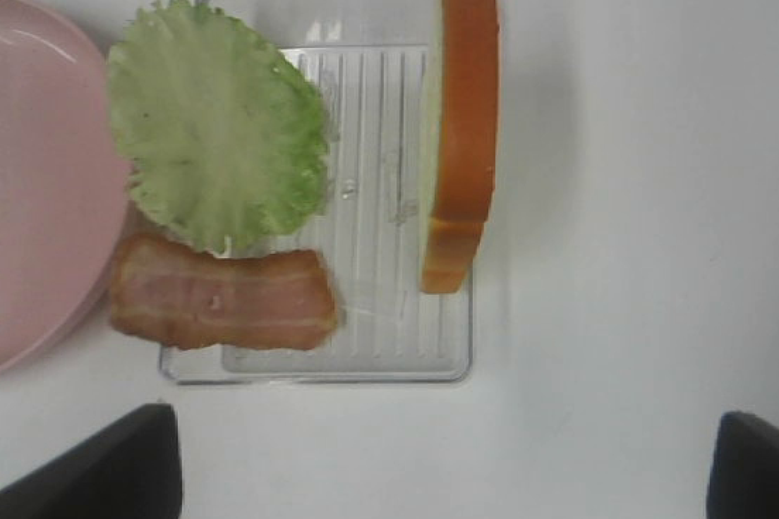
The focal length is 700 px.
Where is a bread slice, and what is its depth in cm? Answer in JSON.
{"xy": [460, 69], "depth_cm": 21.5}
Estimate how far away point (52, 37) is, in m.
0.368
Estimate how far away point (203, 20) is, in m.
0.327
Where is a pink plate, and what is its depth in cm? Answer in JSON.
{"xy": [62, 175], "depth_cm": 35.5}
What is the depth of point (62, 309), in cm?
34.6
